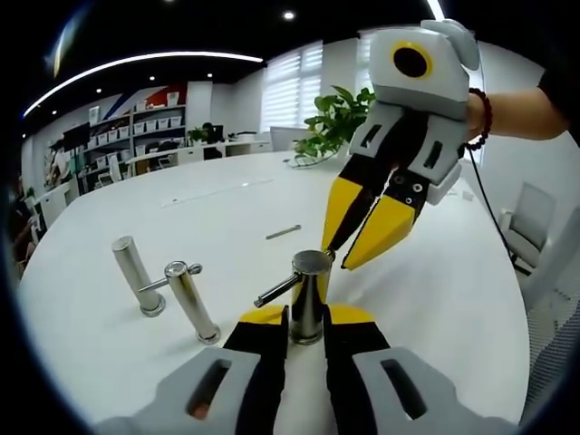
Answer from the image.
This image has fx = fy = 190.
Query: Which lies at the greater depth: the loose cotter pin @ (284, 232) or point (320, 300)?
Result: The loose cotter pin @ (284, 232) is farther.
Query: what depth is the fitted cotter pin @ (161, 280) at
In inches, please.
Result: Its depth is about 3.0 in.
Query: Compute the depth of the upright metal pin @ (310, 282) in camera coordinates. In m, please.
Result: Somewhere near 0.087 m.
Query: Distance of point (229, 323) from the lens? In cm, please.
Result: That's 12.0 cm.
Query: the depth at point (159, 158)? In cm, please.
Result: Estimated at 320.2 cm.
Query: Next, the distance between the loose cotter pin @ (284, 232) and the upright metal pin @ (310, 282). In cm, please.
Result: Approximately 16.2 cm.
